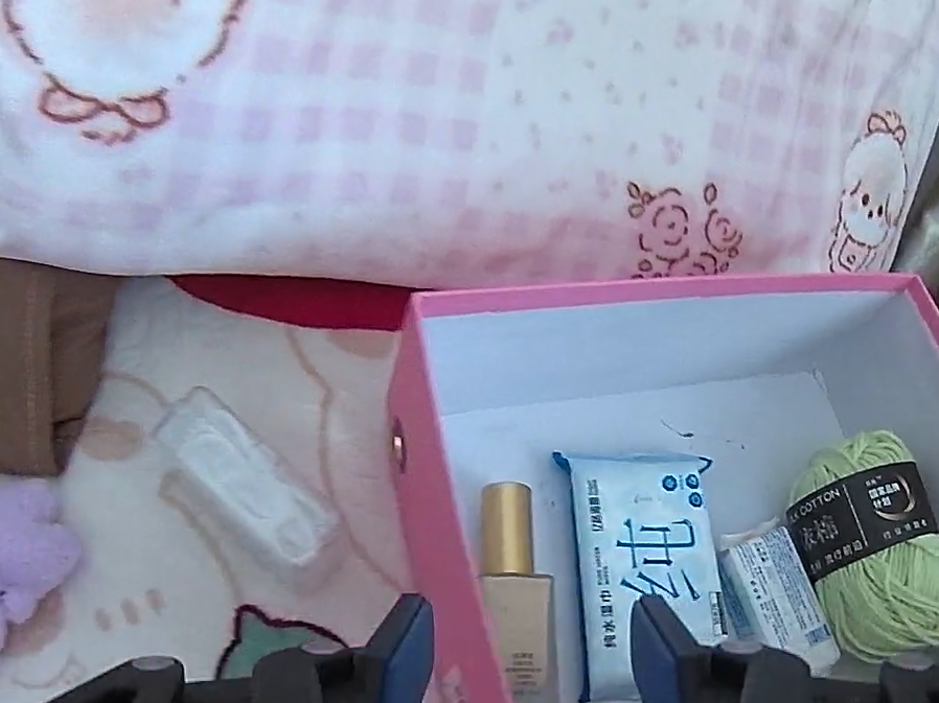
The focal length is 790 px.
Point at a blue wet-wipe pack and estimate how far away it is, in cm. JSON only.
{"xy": [643, 571], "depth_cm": 36.9}
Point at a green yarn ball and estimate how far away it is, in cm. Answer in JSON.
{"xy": [889, 561], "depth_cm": 35.5}
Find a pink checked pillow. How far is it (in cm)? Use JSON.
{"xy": [434, 28], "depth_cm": 31.5}
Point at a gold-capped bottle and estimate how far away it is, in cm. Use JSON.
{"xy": [512, 582], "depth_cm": 33.6}
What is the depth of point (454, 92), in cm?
33.5
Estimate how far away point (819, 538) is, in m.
0.380
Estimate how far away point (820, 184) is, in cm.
44.2
